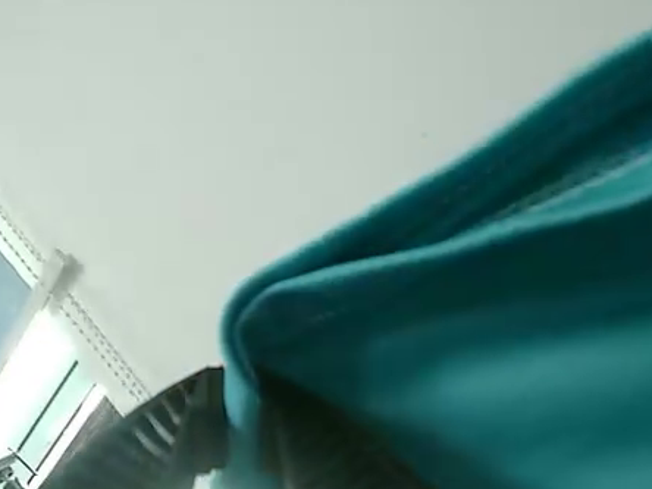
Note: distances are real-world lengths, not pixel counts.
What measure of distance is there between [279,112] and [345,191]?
0.077 metres

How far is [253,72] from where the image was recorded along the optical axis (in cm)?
48.2

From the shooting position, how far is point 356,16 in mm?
451

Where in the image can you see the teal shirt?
(511, 351)

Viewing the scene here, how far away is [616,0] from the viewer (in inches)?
15.39

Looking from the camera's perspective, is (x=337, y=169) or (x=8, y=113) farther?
(x=8, y=113)

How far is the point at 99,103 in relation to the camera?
21.26 inches

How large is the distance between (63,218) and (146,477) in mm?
513

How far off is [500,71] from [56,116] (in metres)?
0.365

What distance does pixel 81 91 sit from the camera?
546 millimetres

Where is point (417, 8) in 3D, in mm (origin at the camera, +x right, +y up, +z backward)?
(58, 150, -435)

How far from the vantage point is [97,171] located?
0.545 meters

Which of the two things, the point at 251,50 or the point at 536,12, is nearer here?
the point at 536,12

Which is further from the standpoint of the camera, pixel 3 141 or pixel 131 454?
pixel 3 141

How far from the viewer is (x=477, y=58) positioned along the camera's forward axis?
0.420 meters

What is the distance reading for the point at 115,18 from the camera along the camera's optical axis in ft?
1.736

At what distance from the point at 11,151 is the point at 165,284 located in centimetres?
20.1

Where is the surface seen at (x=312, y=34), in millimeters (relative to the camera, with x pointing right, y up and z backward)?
(-10, 145, -463)
